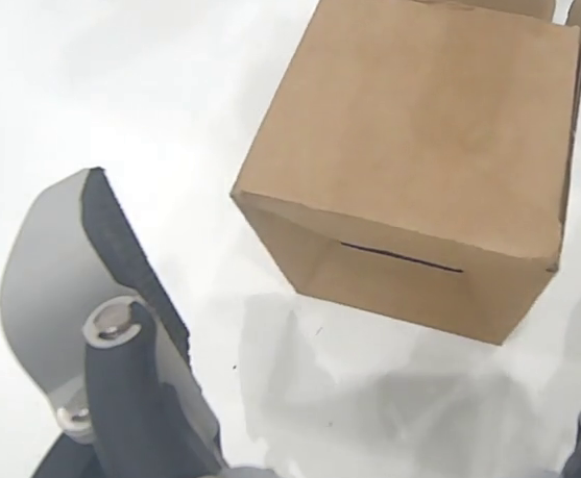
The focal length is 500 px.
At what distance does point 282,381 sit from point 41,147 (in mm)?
162

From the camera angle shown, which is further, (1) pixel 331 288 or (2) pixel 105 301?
(1) pixel 331 288

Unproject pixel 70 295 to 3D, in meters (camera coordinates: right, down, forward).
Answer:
(-0.034, 0.009, 0.088)

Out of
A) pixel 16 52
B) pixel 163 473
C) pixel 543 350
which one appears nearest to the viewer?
pixel 163 473

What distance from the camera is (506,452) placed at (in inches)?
6.40

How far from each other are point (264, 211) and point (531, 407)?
0.115 m

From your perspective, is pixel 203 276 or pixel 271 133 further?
pixel 203 276

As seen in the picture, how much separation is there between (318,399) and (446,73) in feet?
0.392

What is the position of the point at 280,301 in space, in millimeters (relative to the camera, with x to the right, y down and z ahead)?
(-4, 24, 200)

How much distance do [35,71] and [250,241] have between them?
0.158 m

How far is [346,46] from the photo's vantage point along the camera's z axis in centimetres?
14.2

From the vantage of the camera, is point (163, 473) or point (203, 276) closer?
point (163, 473)

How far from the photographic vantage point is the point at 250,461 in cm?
18.0

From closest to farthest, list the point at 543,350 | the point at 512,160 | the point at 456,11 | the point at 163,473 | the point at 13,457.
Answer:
the point at 163,473
the point at 512,160
the point at 456,11
the point at 543,350
the point at 13,457

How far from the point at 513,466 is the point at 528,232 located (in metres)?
0.094

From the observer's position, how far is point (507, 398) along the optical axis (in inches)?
6.65

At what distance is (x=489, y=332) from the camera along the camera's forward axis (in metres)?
0.166

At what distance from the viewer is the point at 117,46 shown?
10.77 inches

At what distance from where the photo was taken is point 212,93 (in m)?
0.249

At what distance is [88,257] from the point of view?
0.091m

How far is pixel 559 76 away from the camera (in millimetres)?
124

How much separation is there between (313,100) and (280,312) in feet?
0.299

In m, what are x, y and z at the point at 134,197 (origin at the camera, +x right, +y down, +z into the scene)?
(-0.067, -0.019, 0.233)
